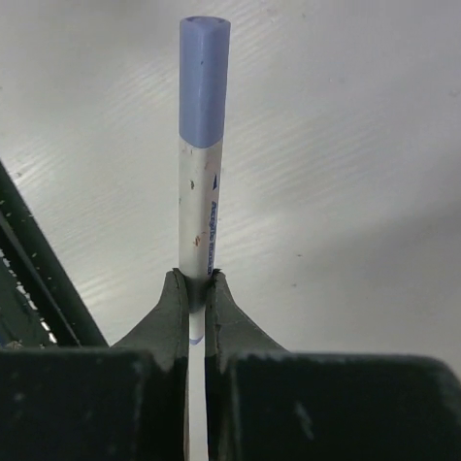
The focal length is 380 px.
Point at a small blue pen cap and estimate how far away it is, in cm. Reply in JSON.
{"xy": [203, 34], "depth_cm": 8.6}
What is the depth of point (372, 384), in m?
0.033
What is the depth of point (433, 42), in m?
0.178
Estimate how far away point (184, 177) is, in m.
0.112
